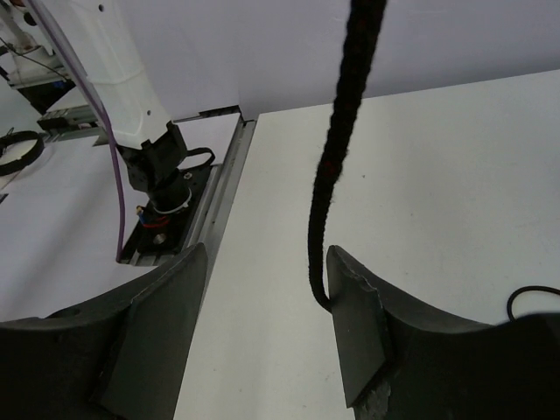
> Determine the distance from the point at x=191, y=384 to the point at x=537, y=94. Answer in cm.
69.2 cm
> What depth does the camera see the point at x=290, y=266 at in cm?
43.6 cm
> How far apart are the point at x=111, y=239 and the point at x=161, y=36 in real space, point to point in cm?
42.3 cm
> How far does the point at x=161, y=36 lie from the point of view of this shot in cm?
68.6 cm
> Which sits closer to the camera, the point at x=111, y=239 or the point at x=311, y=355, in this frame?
The point at x=311, y=355
